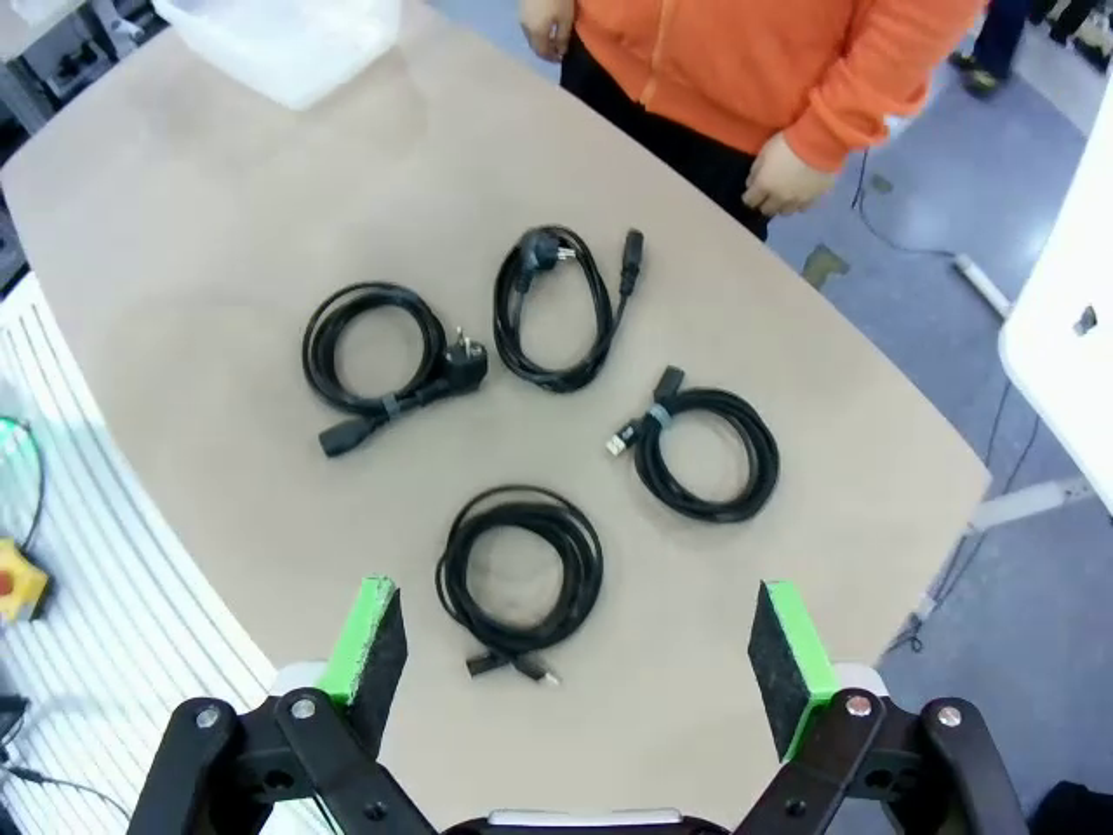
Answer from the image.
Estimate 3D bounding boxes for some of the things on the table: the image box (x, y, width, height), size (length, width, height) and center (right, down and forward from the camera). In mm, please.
coiled black cable: [435, 485, 168, 199], [153, 122, 32], [-31, 126, 472] mm
coiled black cable: [301, 282, 188, 176], [151, 147, 41], [-150, -63, 521] mm
coiled black cable: [607, 367, 172, 157], [132, 113, 23], [123, 29, 517] mm
coiled black cable: [494, 226, 149, 167], [174, 117, 34], [4, -111, 548] mm

